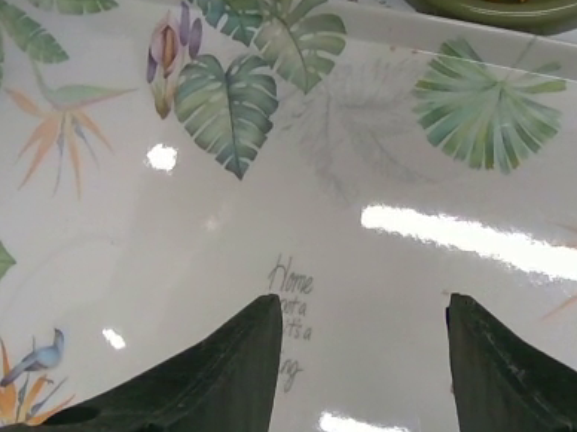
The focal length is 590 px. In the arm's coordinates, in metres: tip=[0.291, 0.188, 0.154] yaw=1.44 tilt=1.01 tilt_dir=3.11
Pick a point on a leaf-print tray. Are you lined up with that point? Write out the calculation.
Leaf-print tray: at (139, 152)
Going straight down, the gripper lands at: (411, 309)
Offset right in the image ≈ -0.142 m
Offset up in the image ≈ 0.082 m
Image right, in the arm's axes = (cos(yaw), sin(yaw)) = (cos(1.44), sin(1.44)) = (0.130, 0.991)
Image up, in the arm's axes = (-sin(yaw), cos(yaw)) = (-0.991, 0.130)
Move = offset right × image right + offset up × image up = -0.142 × (0.130, 0.991) + 0.082 × (-0.991, 0.130) = (-0.100, -0.130) m
Goal = tip + move = (0.291, 0.188) + (-0.100, -0.130) = (0.191, 0.058) m
Length of the move = √((-0.100)² + (-0.130)²) = 0.164 m
Lined up (within 0.02 m)? 0.164 ≥ 0.02, so no
